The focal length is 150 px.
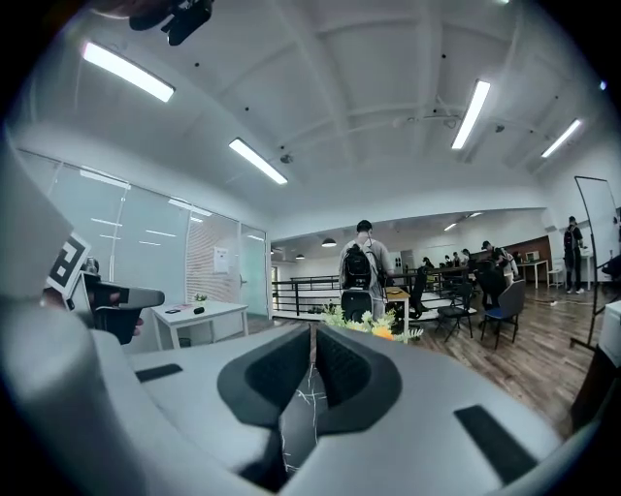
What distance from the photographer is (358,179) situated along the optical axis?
331.4cm

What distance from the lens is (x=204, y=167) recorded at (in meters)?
2.325

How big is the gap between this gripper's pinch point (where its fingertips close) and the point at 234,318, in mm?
3250

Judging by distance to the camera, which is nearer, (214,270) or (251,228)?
(214,270)

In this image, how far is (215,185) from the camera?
2.601m

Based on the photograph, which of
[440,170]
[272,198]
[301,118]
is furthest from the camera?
[272,198]

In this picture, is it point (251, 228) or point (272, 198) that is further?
point (272, 198)

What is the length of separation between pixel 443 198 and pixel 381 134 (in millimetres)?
1911

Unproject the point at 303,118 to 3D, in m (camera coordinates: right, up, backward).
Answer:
(-0.176, 2.361, -2.052)

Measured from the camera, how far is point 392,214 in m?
2.887

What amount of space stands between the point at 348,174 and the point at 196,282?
405.7 centimetres

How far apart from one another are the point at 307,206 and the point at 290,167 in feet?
3.584

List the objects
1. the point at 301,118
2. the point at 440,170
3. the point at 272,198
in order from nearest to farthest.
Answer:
the point at 301,118 < the point at 440,170 < the point at 272,198

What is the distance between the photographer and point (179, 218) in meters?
1.879

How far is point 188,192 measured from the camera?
2046mm

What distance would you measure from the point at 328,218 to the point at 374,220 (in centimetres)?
107.5

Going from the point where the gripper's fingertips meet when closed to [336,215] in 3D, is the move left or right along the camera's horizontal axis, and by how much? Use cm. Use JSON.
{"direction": "right", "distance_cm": 56.2}

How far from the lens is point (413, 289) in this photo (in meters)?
2.040

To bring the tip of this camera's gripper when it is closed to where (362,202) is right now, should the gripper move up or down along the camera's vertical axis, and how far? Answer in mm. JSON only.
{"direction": "up", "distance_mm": 1183}

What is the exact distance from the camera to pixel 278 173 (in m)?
2.300

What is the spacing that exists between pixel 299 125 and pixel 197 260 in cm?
302.9

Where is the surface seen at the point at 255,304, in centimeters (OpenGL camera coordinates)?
(-141.4, -131.5, -333.8)

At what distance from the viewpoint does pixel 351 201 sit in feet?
10.869

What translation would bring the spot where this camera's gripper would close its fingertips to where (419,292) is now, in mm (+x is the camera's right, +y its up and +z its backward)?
(1669, -583, -1831)

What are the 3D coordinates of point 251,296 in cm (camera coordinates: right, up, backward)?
(-147.4, -109.7, -326.9)

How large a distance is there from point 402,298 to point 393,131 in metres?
3.126
